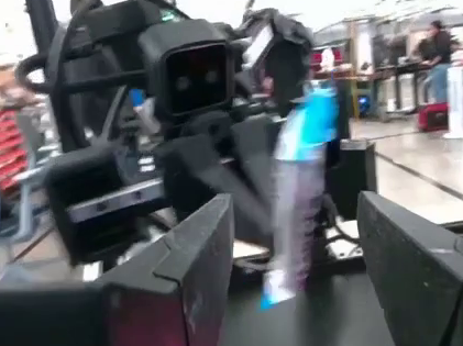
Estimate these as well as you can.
[request] What's the left-right and up-down distance between where the gripper is pointing and the bar seen at (293, 187)? Give it in cm.
[reply] left 0.0 cm / up 0.6 cm
[request] How far does the hand need to go straight ahead to be even with the bar seen at (293, 187)? Give it in cm.
[reply] 0.5 cm
